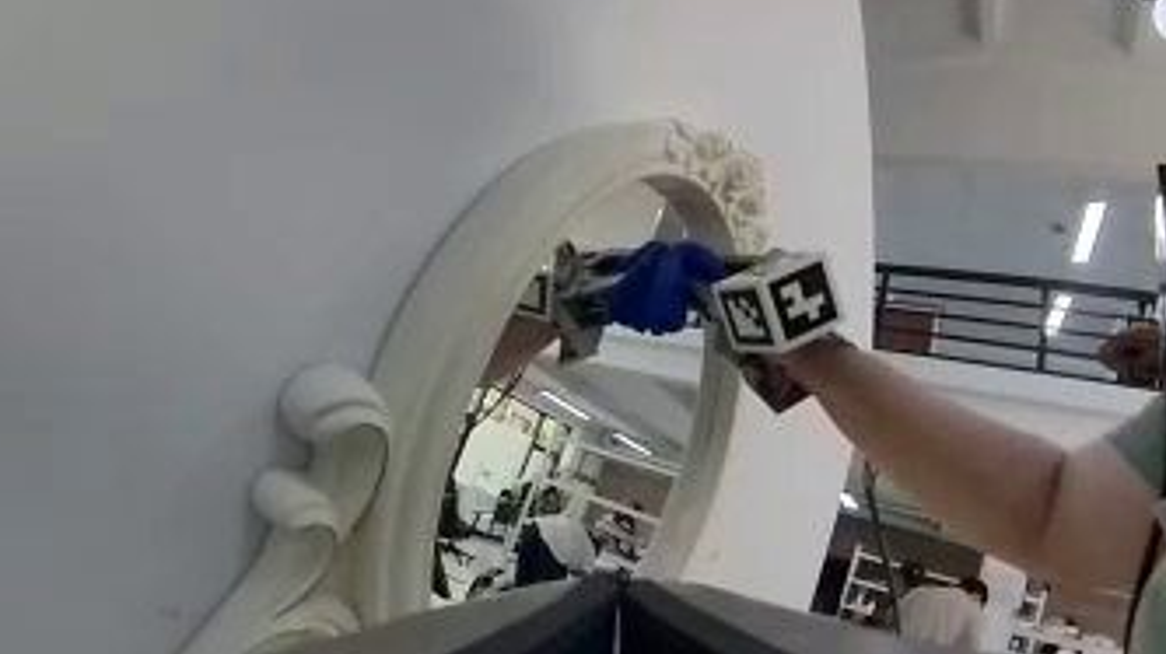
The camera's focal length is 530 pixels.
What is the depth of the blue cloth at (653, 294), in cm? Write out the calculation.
Actual size ~ 10.9 cm
Endpoints: (629, 326), (692, 246)
Apparent size = sqrt((692 - 629)**2 + (326 - 246)**2) = 102 px
Distance = focal length * actual size / apparent size = 530 * 10.9 / 102 = 56.6 cm
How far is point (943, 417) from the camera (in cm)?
41.5
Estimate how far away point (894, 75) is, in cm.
453.9
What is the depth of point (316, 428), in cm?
26.2
